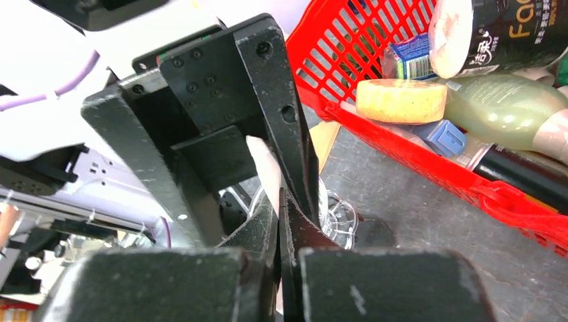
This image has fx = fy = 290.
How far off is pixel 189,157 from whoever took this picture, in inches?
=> 7.0 inches
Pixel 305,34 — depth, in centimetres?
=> 37.4 centimetres
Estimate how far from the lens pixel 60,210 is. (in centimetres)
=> 70.7 centimetres
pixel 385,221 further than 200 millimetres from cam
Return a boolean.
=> true
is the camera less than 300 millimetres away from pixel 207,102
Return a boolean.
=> true
